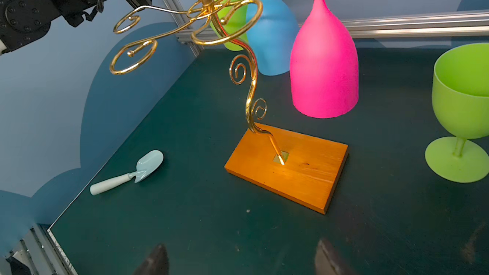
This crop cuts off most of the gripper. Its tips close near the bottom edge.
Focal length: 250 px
Under 20 cm from my fingertips to the stem near (459, 148)? Reply YES or NO.
Answer: NO.
Under 20 cm from my fingertips to the green goblet near (486, 75)? Reply YES or NO.
Answer: NO.
